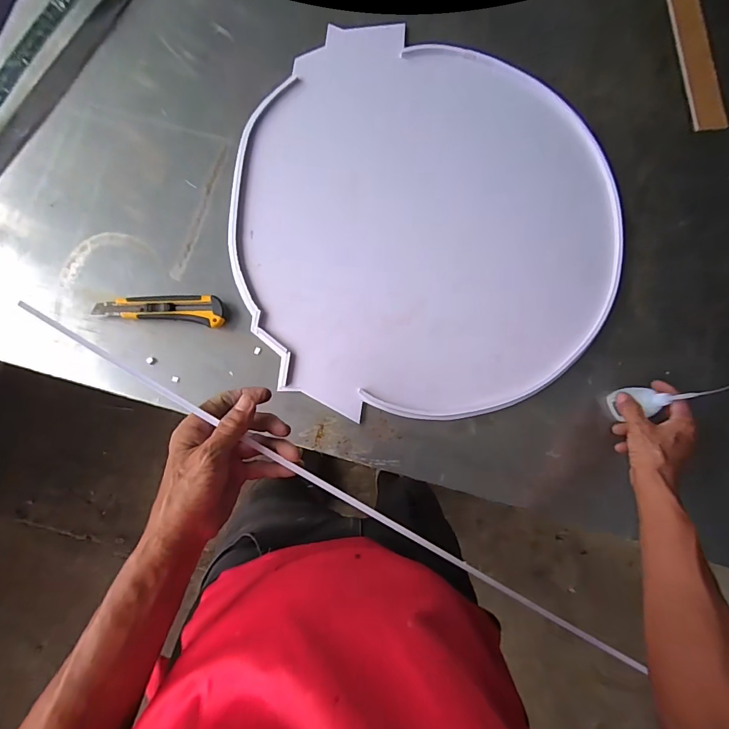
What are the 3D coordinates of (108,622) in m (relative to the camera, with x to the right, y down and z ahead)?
(-0.186, 0.187, 0.307)

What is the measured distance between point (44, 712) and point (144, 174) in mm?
587

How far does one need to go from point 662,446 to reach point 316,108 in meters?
0.625

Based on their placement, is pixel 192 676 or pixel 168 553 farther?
pixel 168 553

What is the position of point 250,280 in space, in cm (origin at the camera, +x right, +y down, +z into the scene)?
(-15.4, -11.3, 56.6)

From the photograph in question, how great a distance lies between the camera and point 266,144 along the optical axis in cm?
58.7

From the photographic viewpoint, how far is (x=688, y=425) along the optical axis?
1.556 feet

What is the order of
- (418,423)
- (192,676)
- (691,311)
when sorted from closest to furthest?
(192,676) < (418,423) < (691,311)

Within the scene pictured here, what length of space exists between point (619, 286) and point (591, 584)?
1.035m

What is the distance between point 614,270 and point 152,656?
68.7cm

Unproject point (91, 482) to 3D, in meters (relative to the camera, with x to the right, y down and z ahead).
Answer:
(-0.798, 0.346, 1.237)

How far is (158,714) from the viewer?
0.291 m

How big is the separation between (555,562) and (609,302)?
100.6 cm

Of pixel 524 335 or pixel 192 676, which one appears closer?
pixel 192 676

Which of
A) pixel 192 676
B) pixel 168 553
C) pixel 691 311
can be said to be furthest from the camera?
pixel 691 311

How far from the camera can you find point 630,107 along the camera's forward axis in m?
0.660

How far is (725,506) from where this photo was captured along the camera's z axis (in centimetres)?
60.2

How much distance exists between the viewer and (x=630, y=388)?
0.545 m

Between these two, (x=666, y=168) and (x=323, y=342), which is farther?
(x=666, y=168)

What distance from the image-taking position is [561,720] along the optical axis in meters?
1.304

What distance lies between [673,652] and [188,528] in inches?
16.53

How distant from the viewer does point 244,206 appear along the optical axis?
576mm

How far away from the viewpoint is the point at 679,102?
25.86 inches
